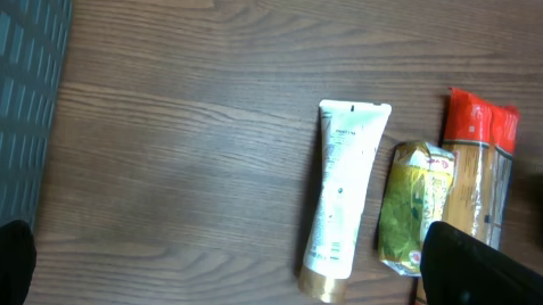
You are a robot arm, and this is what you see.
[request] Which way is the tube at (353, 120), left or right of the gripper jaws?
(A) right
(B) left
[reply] A
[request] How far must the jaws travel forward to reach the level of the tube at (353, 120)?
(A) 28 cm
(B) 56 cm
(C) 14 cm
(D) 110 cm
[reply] A
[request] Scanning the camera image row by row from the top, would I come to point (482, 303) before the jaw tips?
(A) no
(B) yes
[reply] A
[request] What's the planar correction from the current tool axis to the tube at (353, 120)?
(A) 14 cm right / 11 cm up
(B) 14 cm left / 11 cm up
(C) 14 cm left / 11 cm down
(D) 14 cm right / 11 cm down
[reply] D
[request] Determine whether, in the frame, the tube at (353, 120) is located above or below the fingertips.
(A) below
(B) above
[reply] B
